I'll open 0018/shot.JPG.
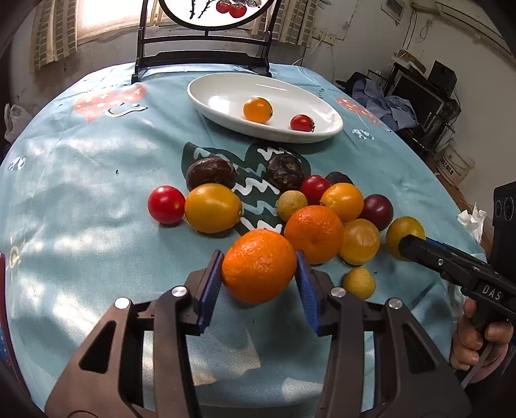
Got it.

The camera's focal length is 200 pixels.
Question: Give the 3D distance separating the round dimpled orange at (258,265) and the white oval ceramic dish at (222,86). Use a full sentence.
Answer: The segment joining the round dimpled orange at (258,265) and the white oval ceramic dish at (222,86) has a length of 342mm.

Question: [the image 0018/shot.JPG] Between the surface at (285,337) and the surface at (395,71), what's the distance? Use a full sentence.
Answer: The distance separating the surface at (285,337) and the surface at (395,71) is roughly 1806mm.

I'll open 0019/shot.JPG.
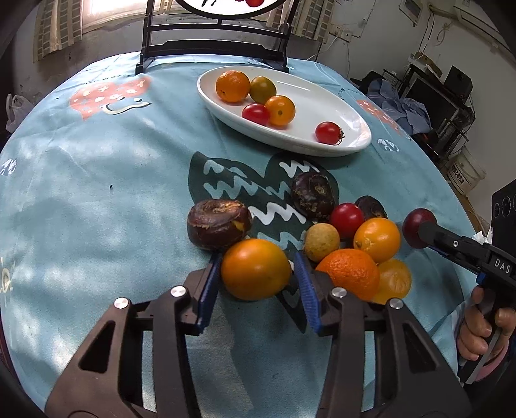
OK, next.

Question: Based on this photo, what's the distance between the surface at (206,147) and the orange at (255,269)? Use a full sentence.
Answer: The surface at (206,147) and the orange at (255,269) sit about 136mm from each other.

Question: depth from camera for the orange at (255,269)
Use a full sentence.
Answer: As far as I can tell, the orange at (255,269) is 95mm from the camera.

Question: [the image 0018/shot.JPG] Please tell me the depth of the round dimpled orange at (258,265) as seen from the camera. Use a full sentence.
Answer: The round dimpled orange at (258,265) has a depth from the camera of 95mm.

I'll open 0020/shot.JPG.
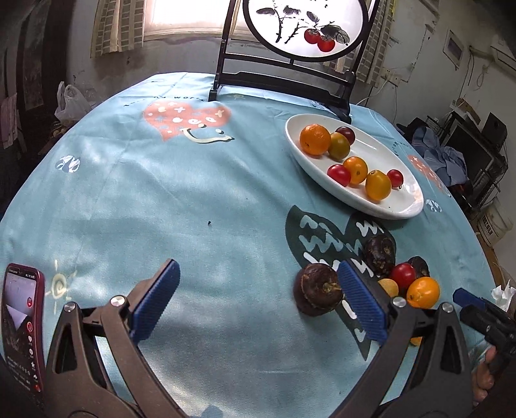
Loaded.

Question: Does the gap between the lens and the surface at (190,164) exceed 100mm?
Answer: yes

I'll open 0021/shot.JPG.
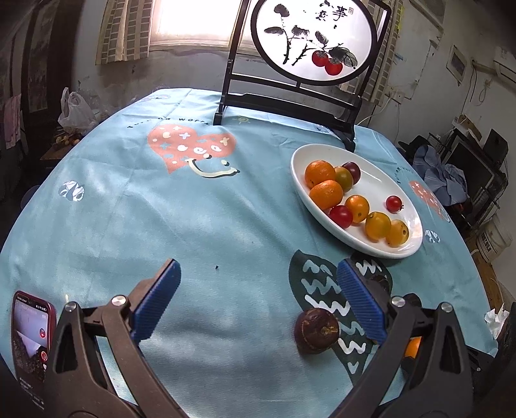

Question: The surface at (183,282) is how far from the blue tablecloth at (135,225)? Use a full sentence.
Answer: The blue tablecloth at (135,225) and the surface at (183,282) sit about 83mm from each other.

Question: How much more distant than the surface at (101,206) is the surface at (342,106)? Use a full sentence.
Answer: The additional distance from the camera to the surface at (342,106), beyond the surface at (101,206), is 266mm.

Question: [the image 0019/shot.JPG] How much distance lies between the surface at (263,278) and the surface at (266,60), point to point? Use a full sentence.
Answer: The surface at (266,60) lies at a distance from the surface at (263,278) of about 589mm.

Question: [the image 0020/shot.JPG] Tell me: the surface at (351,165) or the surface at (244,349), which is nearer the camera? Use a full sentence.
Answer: Of the surface at (244,349) and the surface at (351,165), the one nearer the lens is the surface at (244,349).

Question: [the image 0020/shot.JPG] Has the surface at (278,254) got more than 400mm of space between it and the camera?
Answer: no

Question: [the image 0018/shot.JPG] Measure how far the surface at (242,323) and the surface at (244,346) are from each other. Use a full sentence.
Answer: Measured point to point, the surface at (242,323) and the surface at (244,346) are 16mm apart.

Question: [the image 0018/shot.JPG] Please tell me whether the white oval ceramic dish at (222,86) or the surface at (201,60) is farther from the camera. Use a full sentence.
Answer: Of the white oval ceramic dish at (222,86) and the surface at (201,60), the one farther from the camera is the surface at (201,60).

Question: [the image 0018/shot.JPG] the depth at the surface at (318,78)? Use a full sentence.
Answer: Looking through the camera, the surface at (318,78) is about 568mm away.

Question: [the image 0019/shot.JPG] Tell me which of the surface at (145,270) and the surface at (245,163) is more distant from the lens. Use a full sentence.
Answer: For the surface at (145,270) versus the surface at (245,163), the deeper object is the surface at (245,163).

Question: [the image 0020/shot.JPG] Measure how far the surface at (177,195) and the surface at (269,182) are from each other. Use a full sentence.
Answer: The distance of the surface at (177,195) from the surface at (269,182) is about 101mm.

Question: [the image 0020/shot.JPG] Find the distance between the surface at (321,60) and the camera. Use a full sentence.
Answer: The surface at (321,60) appears at a camera distance of 374mm.

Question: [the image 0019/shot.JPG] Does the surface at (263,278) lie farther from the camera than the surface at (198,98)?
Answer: no

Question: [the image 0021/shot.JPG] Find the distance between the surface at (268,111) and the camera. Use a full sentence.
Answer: Relative to the camera, the surface at (268,111) sits at a depth of 458mm.

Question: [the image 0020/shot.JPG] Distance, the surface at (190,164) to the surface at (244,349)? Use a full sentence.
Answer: A straight line from the surface at (190,164) to the surface at (244,349) would be 196mm long.

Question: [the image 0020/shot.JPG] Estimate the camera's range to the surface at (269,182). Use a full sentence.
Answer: From the lens, the surface at (269,182) is about 223mm away.

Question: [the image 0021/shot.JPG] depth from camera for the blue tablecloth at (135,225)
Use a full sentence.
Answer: Measured from the camera, the blue tablecloth at (135,225) is 182mm away.

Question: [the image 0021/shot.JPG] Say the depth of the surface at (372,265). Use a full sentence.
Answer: The camera sees the surface at (372,265) at a depth of 211mm.

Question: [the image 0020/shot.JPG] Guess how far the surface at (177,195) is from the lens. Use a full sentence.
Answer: The z-distance from the camera to the surface at (177,195) is 187mm.

